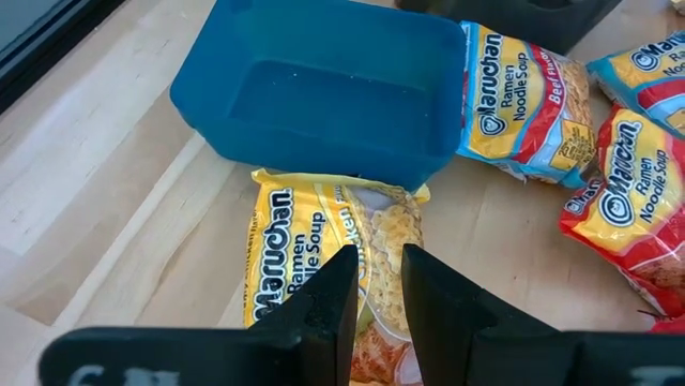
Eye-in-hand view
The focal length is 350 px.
Query: Which piece, right or left, would the beef packet @ (x=638, y=74) land in if the picture were sliced top to bottom at a point between the yellow Maruchan packet @ (x=322, y=212) and the beef packet @ (x=638, y=74)?
Result: Right
Query: Which side of the beef packet @ (x=638, y=74) is the yellow Maruchan packet @ (x=322, y=212) on, right or left?
Result: Left
